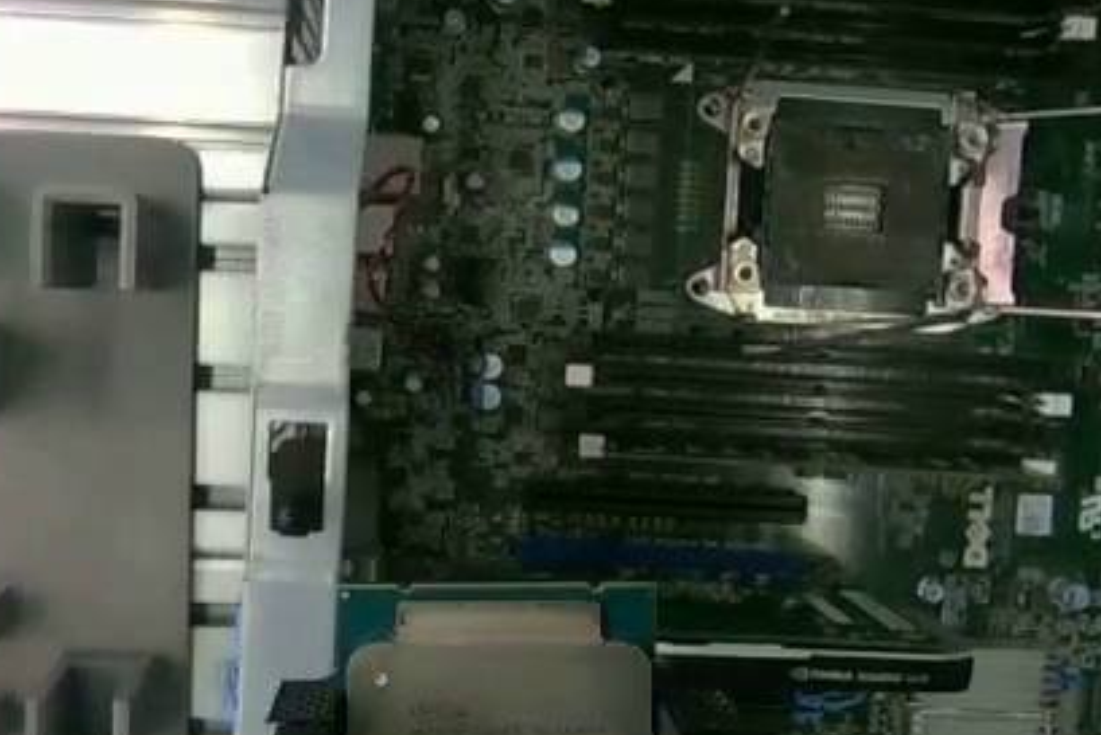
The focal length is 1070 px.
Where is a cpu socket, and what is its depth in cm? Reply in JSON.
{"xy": [851, 181], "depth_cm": 33.6}
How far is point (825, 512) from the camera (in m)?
0.34
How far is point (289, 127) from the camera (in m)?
0.20
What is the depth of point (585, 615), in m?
0.15
